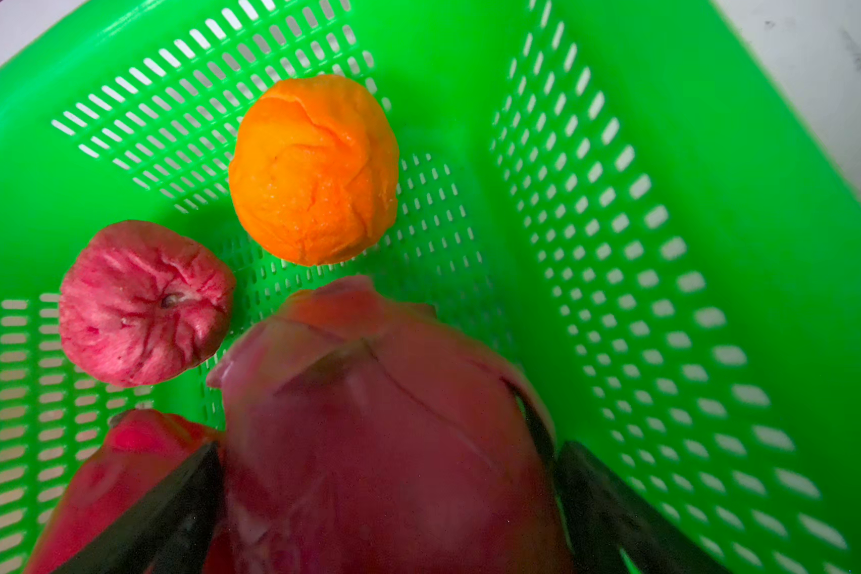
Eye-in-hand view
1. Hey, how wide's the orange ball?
6.5 cm
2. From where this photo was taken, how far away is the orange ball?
12.1 cm
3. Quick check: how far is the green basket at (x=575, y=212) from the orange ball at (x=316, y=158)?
9.2 cm
